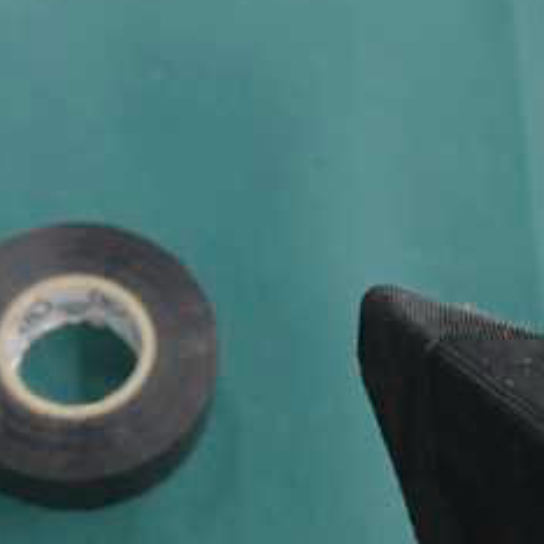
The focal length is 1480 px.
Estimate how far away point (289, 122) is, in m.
0.391
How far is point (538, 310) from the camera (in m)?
0.361
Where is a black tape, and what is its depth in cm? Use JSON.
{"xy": [101, 452], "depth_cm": 32.5}
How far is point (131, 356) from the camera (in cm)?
35.5
